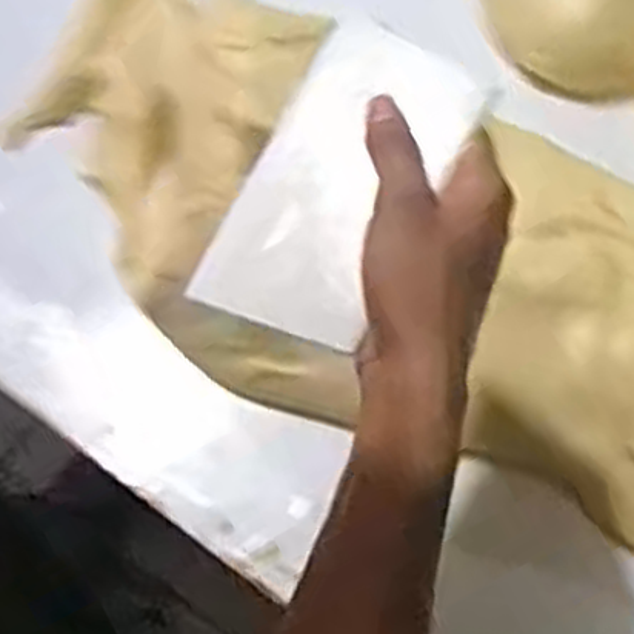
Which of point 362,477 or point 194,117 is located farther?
point 194,117

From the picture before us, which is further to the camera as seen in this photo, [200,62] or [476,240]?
[200,62]

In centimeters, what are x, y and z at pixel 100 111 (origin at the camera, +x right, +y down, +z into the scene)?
(-16.4, -15.6, 85.7)

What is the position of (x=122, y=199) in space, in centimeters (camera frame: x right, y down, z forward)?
(-14.8, -8.9, 85.4)

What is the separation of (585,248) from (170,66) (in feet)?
1.12

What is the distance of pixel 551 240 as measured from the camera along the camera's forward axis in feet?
2.40

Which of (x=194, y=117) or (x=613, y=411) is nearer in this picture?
(x=613, y=411)

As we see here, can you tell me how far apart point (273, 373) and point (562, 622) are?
0.26m

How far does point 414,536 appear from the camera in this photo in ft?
1.46

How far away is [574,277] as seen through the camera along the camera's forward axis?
725 millimetres

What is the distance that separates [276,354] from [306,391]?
3.5 centimetres

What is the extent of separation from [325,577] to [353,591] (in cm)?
1.3

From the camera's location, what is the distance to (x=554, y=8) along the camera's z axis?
90.5cm

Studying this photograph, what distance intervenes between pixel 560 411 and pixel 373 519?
0.29m

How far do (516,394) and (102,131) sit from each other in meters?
0.38

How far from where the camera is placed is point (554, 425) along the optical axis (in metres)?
0.71

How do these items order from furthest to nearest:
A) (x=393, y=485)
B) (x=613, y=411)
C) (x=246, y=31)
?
(x=246, y=31)
(x=613, y=411)
(x=393, y=485)

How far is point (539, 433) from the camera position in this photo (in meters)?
0.71

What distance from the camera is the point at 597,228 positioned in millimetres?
738

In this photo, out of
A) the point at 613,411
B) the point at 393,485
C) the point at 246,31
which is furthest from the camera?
the point at 246,31

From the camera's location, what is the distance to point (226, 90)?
2.738 feet

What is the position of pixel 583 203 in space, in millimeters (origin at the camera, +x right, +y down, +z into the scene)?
(182, -77, 741)

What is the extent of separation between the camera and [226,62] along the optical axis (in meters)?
0.83
